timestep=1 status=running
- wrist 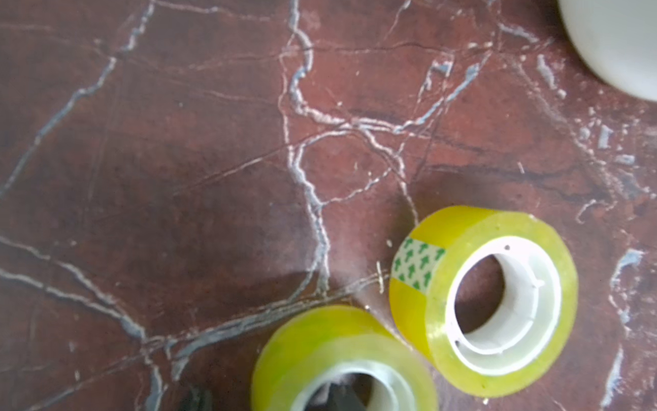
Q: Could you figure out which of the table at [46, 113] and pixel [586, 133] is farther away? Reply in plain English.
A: Looks like pixel [586, 133].
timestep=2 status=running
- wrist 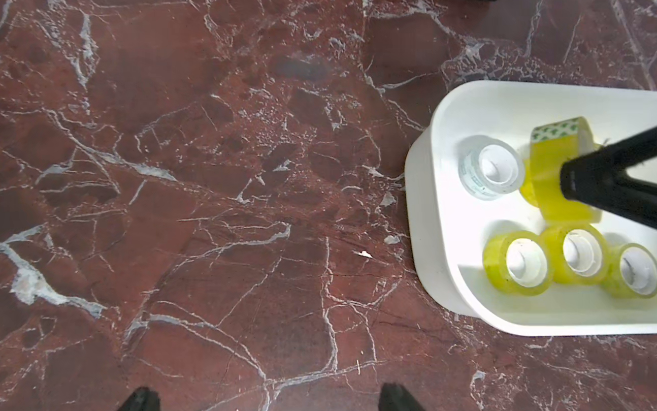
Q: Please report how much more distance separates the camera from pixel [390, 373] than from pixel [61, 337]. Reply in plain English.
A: Estimated 0.062 m.
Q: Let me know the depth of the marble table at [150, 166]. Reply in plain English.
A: The depth is 0.250 m.
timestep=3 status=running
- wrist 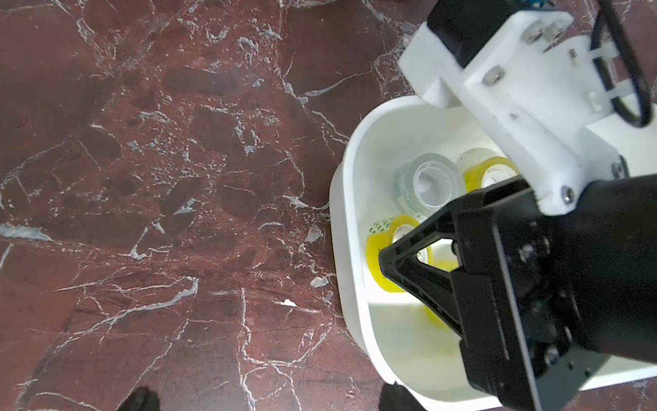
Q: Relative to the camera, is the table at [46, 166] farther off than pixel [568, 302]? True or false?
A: True
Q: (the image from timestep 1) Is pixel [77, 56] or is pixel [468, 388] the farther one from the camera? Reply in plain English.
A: Pixel [468, 388], it's more distant.
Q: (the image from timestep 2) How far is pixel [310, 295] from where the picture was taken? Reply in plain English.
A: Maybe 0.264 m.
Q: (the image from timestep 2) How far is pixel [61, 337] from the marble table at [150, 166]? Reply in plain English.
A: Approximately 0.130 m.
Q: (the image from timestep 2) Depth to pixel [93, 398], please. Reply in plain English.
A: About 0.204 m.
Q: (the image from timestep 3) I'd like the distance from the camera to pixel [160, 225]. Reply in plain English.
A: That's 0.216 m.
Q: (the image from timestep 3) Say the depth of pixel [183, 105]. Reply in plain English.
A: The camera is 0.233 m from pixel [183, 105].
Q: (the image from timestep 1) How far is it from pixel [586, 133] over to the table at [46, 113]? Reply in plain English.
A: Around 0.163 m.
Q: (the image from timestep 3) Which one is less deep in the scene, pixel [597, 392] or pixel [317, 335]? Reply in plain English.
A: Pixel [317, 335] is nearer.
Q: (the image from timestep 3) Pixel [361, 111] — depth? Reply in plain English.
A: It's roughly 0.278 m from the lens.
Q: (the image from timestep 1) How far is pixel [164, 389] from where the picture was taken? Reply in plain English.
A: I'd estimate 0.088 m.
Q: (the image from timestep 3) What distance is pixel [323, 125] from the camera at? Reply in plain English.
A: 0.266 m, roughly.
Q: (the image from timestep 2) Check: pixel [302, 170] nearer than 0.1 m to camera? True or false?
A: False
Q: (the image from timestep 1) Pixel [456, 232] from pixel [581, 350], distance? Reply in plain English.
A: Best guess: 0.080 m.
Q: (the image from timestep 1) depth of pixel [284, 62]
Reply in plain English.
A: It's roughly 0.092 m from the lens.
